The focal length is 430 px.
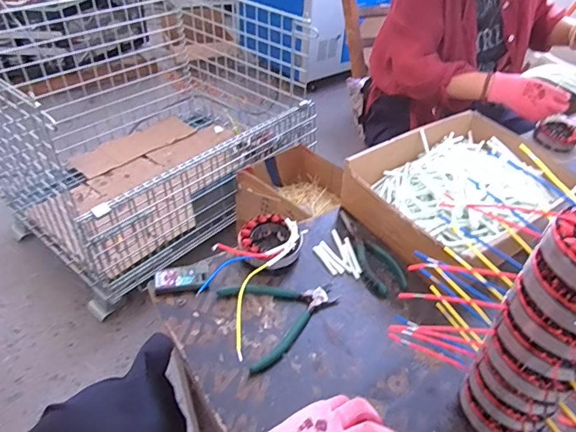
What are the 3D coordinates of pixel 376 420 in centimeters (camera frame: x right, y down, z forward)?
(8.6, 19.8, 42.0)

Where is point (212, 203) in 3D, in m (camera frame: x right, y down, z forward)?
(-0.206, -0.036, 1.220)

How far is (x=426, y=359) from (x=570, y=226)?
0.861 feet

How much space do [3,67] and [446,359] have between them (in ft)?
4.670

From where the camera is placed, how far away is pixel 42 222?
1.229 meters

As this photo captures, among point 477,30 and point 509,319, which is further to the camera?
point 477,30

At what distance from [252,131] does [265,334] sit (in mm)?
819

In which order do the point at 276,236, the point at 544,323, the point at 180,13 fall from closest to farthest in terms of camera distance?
the point at 544,323 → the point at 276,236 → the point at 180,13

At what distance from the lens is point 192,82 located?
174.7 centimetres

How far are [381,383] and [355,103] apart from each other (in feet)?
2.977

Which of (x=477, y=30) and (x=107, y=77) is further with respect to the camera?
(x=107, y=77)

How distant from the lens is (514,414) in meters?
0.409

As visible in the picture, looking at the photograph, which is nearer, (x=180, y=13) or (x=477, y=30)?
(x=477, y=30)

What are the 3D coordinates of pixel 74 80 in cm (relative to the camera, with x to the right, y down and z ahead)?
(-68.8, -44.2, 144.9)

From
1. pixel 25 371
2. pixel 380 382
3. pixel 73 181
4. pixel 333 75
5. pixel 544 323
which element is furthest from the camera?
pixel 333 75

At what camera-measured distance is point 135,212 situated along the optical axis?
105.4 centimetres

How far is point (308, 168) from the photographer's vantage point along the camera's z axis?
4.216 ft

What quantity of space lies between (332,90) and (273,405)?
1893mm

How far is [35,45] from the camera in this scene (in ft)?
4.440

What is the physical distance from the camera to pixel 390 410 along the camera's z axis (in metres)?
0.470

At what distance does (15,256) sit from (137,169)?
0.432 m

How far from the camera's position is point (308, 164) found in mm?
1281

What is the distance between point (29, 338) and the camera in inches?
45.70
